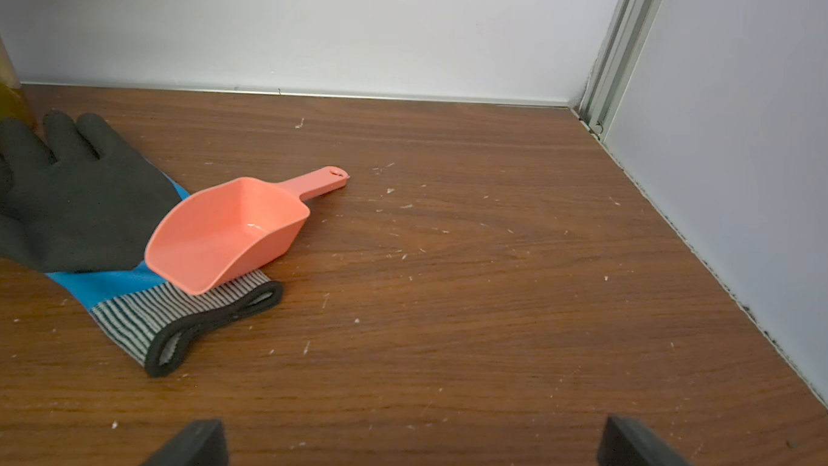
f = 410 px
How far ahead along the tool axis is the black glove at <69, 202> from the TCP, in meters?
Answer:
Something like 0.176 m.
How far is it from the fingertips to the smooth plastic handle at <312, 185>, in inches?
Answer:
9.2 in in a straight line.
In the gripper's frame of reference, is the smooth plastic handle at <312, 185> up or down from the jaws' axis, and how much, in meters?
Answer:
It's 0.034 m down.
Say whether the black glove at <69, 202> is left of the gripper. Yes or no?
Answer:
Yes.
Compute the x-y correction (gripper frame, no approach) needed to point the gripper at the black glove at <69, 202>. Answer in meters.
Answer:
It's 0.215 m left and 0.026 m down.
